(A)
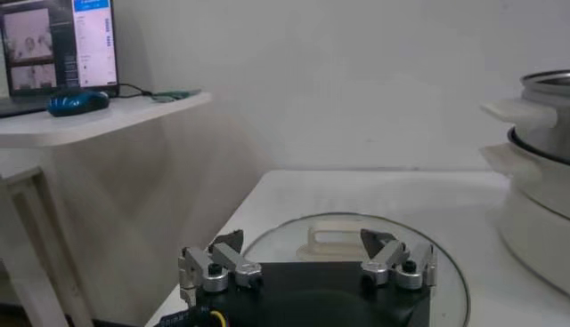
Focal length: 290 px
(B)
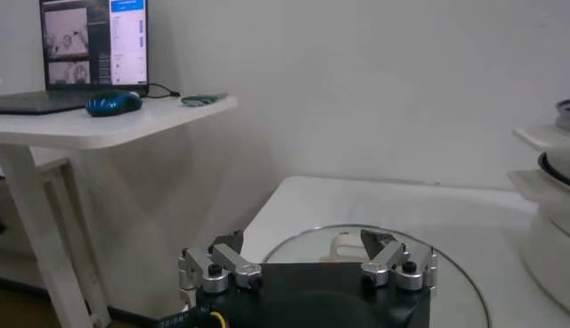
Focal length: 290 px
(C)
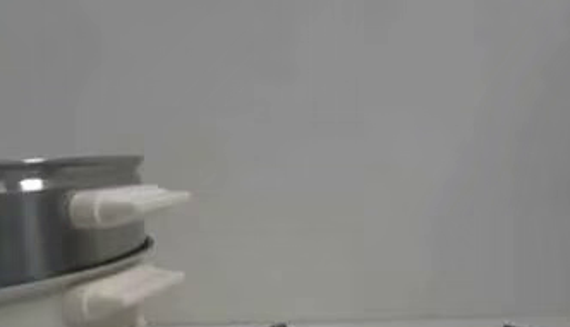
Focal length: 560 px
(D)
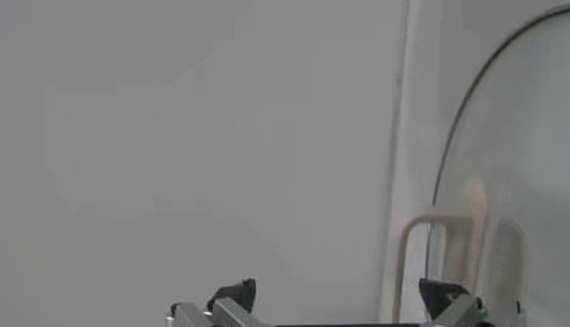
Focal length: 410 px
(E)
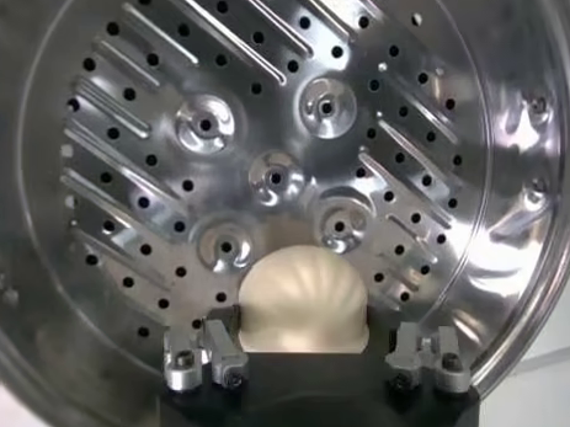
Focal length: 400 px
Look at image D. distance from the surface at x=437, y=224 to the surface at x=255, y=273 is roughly 13.2 inches
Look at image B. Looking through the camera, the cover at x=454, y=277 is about 15.4 inches away.
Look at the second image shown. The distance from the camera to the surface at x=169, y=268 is 41.0 inches.
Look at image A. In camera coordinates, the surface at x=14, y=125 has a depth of 14.7 inches.
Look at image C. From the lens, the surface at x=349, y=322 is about 27.0 inches away.
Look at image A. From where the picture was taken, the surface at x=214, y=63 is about 27.9 inches away.
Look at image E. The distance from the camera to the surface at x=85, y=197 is 9.0 inches.
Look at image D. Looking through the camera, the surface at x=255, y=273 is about 23.9 inches away.
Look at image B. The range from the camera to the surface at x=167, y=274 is 41.6 inches.
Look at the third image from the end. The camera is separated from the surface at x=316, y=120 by 27.4 inches.
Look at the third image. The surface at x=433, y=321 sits 26.2 inches from the camera.
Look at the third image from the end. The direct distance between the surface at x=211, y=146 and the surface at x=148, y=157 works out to 3.3 inches.
